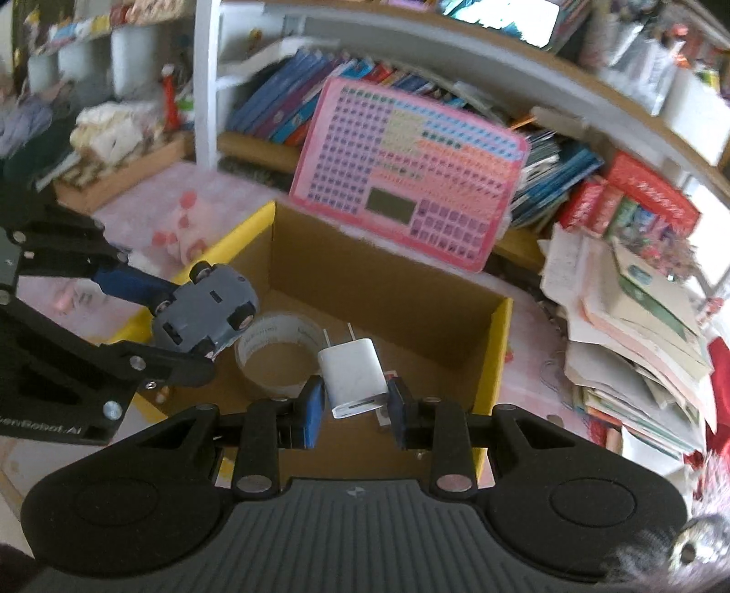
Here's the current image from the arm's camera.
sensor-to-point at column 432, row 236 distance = 474 millimetres
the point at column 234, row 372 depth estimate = 309 millimetres
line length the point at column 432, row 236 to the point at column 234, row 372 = 324 millimetres
